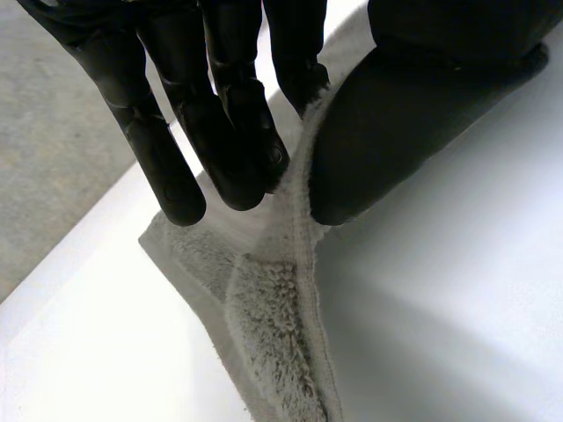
Can you tell if the point at <131, 344> is closer to the camera than the point at <546, 184>? Reply YES or NO.
Answer: NO
Give me the depth of the point at <89, 272>.
Answer: Around 477 millimetres.
Could you tell me how far apart the point at <379, 335> and the point at <546, 184> really are?
Answer: Roughly 144 millimetres.
I need to know which of the point at <88, 190> and the point at <508, 256> is farther from the camera.
Answer: Probably the point at <88, 190>.
